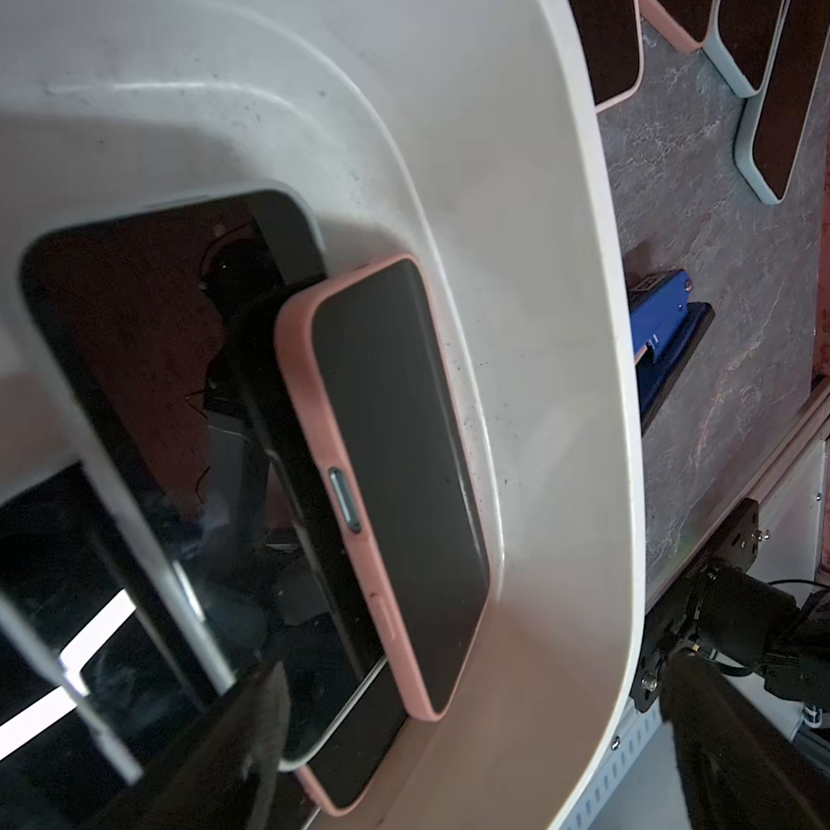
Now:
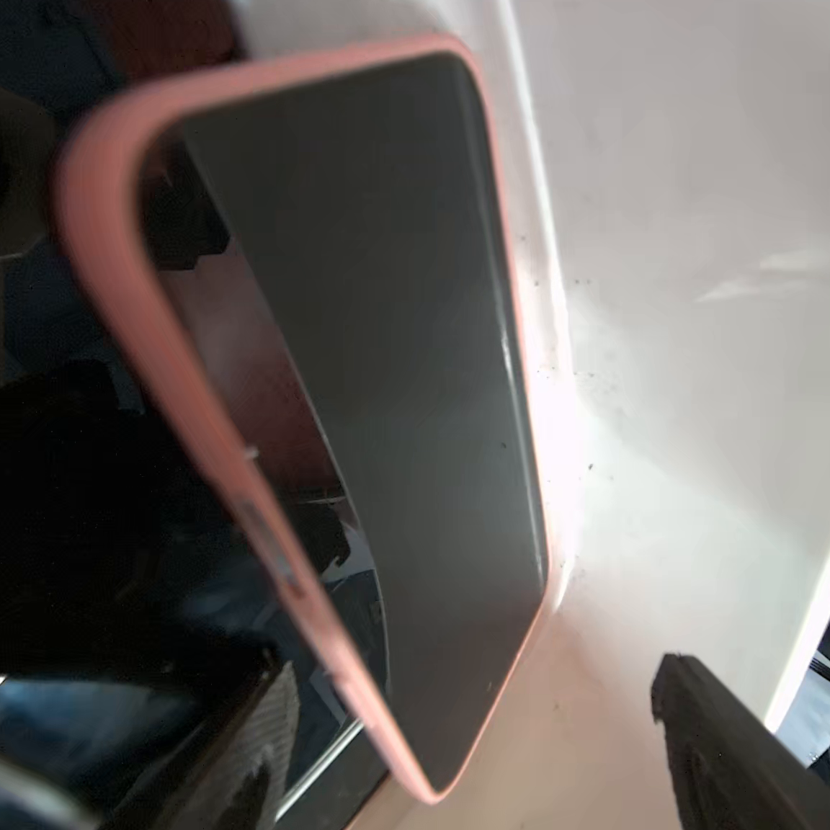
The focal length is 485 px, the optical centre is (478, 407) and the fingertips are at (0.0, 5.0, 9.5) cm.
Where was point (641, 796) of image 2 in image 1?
[572, 727]
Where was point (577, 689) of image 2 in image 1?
[521, 655]
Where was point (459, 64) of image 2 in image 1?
[409, 262]
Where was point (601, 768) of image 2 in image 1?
[546, 706]
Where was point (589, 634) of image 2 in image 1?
[523, 611]
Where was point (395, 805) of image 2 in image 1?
[413, 745]
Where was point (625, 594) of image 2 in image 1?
[540, 577]
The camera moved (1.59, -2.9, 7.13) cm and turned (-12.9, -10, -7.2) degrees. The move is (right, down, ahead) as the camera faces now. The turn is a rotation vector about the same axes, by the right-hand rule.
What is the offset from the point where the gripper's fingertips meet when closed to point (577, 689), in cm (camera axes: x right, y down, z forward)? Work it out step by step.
Same point in image 1: (521, 655)
Lens distortion: small
With the camera's turn undone = (521, 655) rotated by (12.9, 10, 7.2) degrees = (578, 542)
Shift in y = 542 - 689 = -147 px
Pixels from centre = 542 - 407 = 135 px
Depth = (focal length × move down - pixels from centre × move ahead) / shift = (485 × (-2.9) - 135 × 7.13) / (-147) = (-1406.5 - 962.55) / (-147) = -2369.05 / (-147) = 16.1 cm
Right of the camera ≈ 3.3 cm
Down from the camera ≈ 8.8 cm
From the fingertips = (right, down, depth) - fingertips = (3.3, 8.8, 16.1) - (0.0, 5.0, 9.5) = (3.3, 3.8, 6.6) cm
Between the fingers? no
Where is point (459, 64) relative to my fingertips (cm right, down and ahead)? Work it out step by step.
Same point in image 1: (409, 262)
Lens distortion: small
With the camera's turn undone = (409, 262) rotated by (12.9, 10, 7.2) degrees = (519, 131)
Shift in y = 131 - 64 = 67 px
Pixels from centre = 131 - 407 = -276 px
Depth = (focal length × move down - pixels from centre × move ahead) / shift = (485 × (-2.9) - (-276) × 7.13) / 67 = (-1406.5 - (-1967.88)) / 67 = 561.38 / 67 = 8.4 cm
Right of the camera ≈ -0.3 cm
Down from the camera ≈ -5.6 cm
From the fingertips = (right, down, depth) - fingertips = (-0.3, -5.6, 8.4) - (0.0, 5.0, 9.5) = (-0.3, -10.6, -1.1) cm
Between the fingers? no
